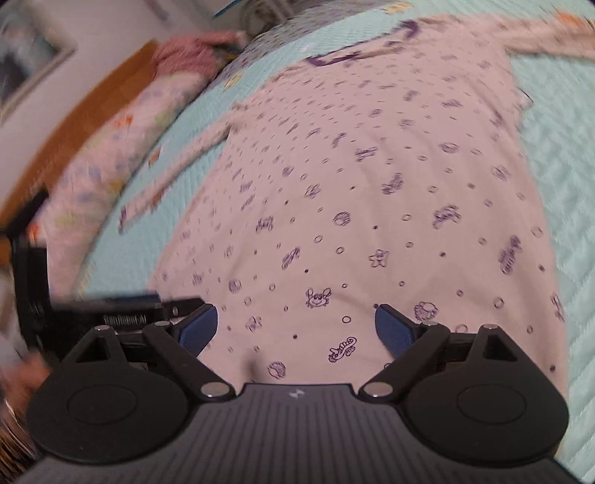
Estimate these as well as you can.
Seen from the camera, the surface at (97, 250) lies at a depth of 65.4 cm.
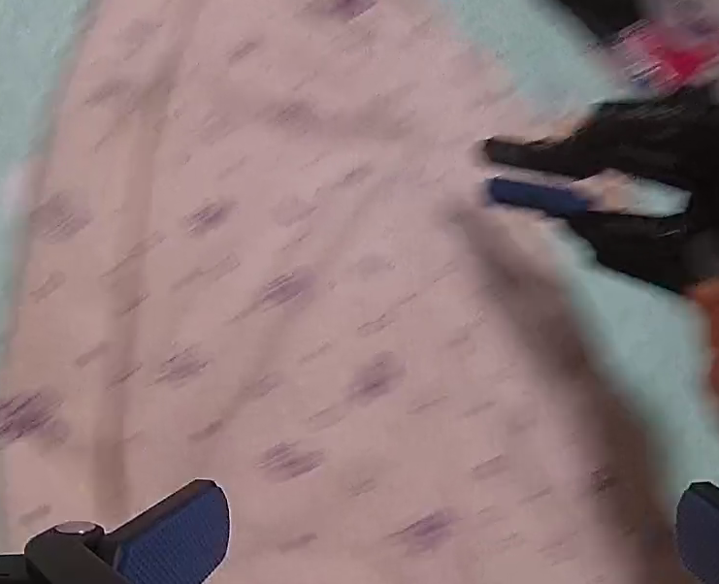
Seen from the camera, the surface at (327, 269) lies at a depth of 24.7 cm.
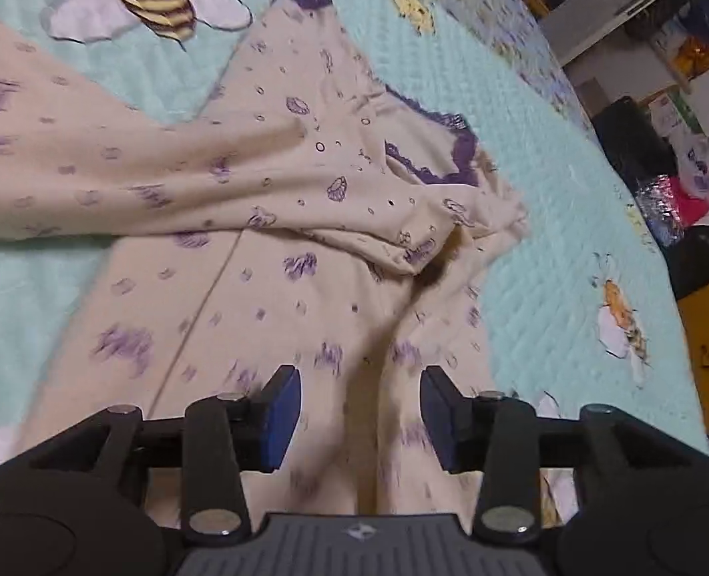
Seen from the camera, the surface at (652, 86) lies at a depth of 202.2 cm.
